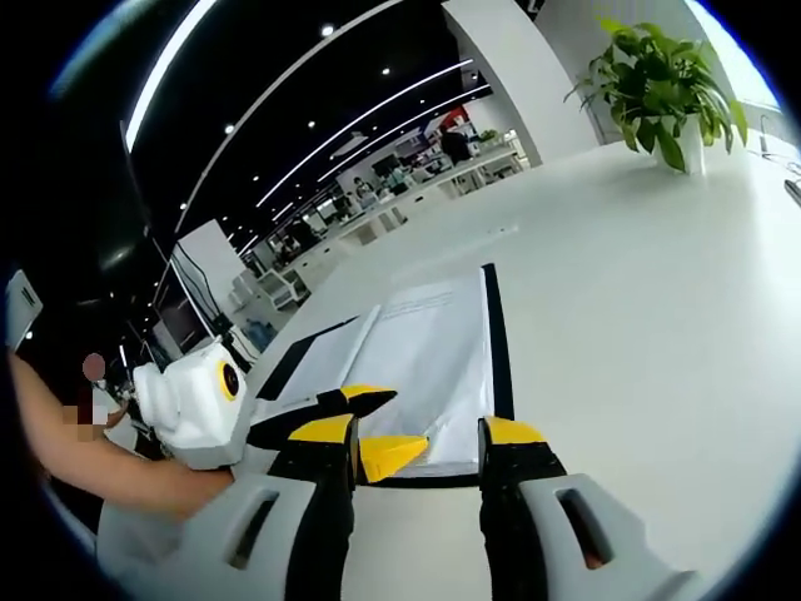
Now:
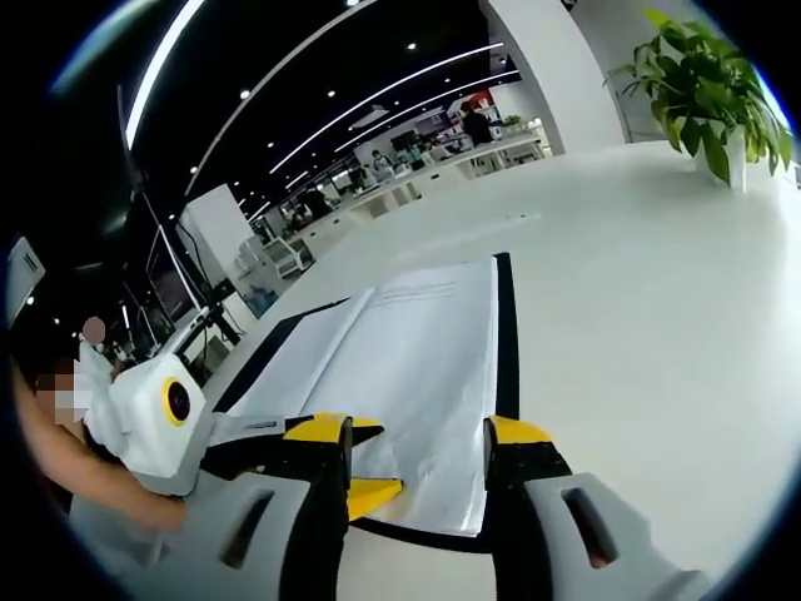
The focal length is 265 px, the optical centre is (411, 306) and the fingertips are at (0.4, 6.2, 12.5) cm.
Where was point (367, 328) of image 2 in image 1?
[378, 342]
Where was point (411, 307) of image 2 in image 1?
[413, 318]
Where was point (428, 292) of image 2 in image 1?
[427, 303]
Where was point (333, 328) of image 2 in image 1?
[347, 345]
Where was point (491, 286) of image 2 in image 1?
[481, 295]
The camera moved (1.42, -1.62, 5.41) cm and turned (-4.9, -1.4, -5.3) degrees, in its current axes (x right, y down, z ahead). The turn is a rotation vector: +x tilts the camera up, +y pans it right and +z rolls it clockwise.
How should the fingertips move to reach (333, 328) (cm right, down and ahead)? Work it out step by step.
Match in image 1: (347, 345)
Lens distortion: small
Without the rotation = (347, 345) rotated by (4.9, 1.4, 5.3) degrees = (352, 316)
Parallax in x = 352 − 333 = 19 px
Pixels from centre = 352 − 411 = -59 px
Depth = (focal length × move right − pixels from centre × move ahead) / parallax = (265 × 1.42 − (-59) × 5.41) / 19 = (376.3 − (-319.19)) / 19 = 695.49 / 19 = 36.6 cm
Right of the camera ≈ -11.1 cm
Down from the camera ≈ 3.2 cm
Offset = (right, down, depth) − fingertips = (-11.1, 3.2, 36.6) − (0.4, 6.2, 12.5) = (-11.5, -3.0, 24.1) cm
Would closing now pinch that exact spot? no
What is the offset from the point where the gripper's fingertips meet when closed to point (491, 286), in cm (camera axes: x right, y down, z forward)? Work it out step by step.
Match in image 1: (481, 295)
Lens distortion: small
Without the rotation = (481, 295) rotated by (4.9, 1.4, 5.3) degrees = (490, 279)
Parallax in y = 279 − 286 = -7 px, too small to triangulate
Depth ≈ 27.2 cm
Right of the camera ≈ 8.5 cm
Down from the camera ≈ -2.2 cm
Offset = (right, down, depth) − fingertips = (8.5, -2.2, 27.2) − (0.4, 6.2, 12.5) = (8.1, -8.4, 14.7) cm
Would closing now pinch that exact spot? no
